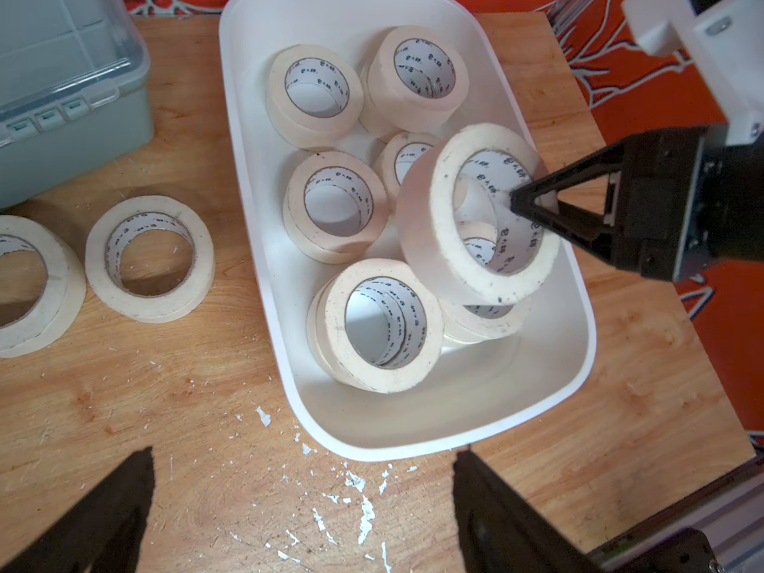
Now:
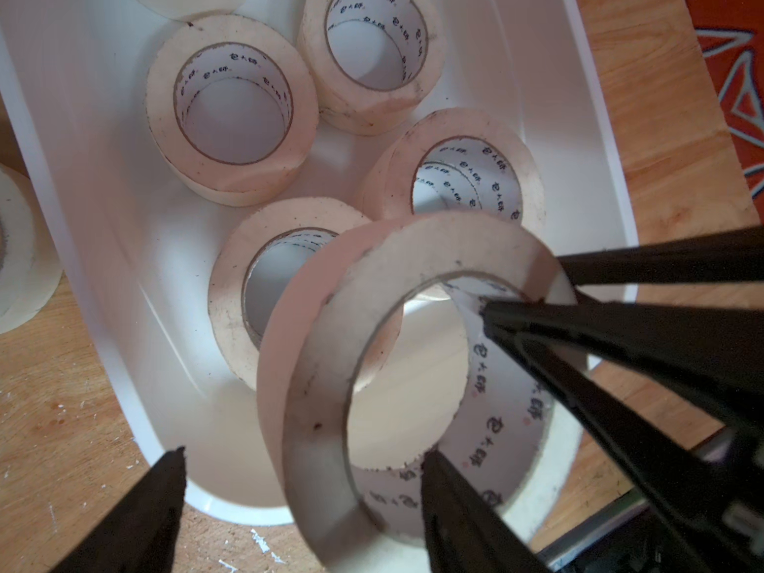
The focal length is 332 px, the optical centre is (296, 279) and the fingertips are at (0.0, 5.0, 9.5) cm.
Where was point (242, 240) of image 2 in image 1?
[347, 277]
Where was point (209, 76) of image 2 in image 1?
[318, 182]
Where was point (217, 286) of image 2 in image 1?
[332, 302]
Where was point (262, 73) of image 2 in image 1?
[353, 185]
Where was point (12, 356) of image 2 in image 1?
[166, 339]
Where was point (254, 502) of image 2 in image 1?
[354, 444]
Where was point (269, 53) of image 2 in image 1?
[362, 174]
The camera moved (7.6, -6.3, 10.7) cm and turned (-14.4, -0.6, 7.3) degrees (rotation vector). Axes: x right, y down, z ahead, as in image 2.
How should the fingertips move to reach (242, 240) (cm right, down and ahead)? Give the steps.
In image 1: (347, 277)
Lens distortion: small
With the camera's turn undone = (347, 277) rotated by (14.4, 0.6, -7.3) degrees = (346, 185)
Disparity in x = 346 - 242 = 104 px
Pixels from centre = 346 - 296 = 50 px
Depth = (focal length · move right - pixels from centre · move ahead) / disparity = (332 · 7.6 - 50 · 10.7) / 104 = (2523.2 - 535) / 104 = 1988.2 / 104 = 19.1 cm
Right of the camera = (x - centre x) · depth / focal length = (242 - 296) · 19.1 / 332 = -3.1 cm
Down from the camera = (y - centre y) · depth / focal length = (240 - 279) · 19.1 / 332 = -2.2 cm
From the fingertips = (right, down, depth) - fingertips = (-3.1, -2.2, 19.1) - (0.0, 5.0, 9.5) = (-3.1, -7.2, 9.6) cm
Between the fingers? no
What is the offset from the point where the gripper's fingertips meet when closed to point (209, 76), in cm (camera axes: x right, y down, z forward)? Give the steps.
In image 1: (318, 182)
Lens distortion: small
With the camera's turn undone = (318, 182) rotated by (14.4, 0.6, -7.3) degrees = (305, 79)
Disparity in x = 305 - 209 = 96 px
Pixels from centre = 305 - 296 = 9 px
Depth = (focal length · move right - pixels from centre · move ahead) / disparity = (332 · 7.6 - 9 · 10.7) / 96 = (2523.2 - 96.3) / 96 = 2426.9 / 96 = 25.3 cm
Right of the camera ≈ -6.7 cm
Down from the camera ≈ -14.6 cm
From the fingertips = (right, down, depth) - fingertips = (-6.7, -14.6, 25.3) - (0.0, 5.0, 9.5) = (-6.7, -19.6, 15.8) cm
Between the fingers? no
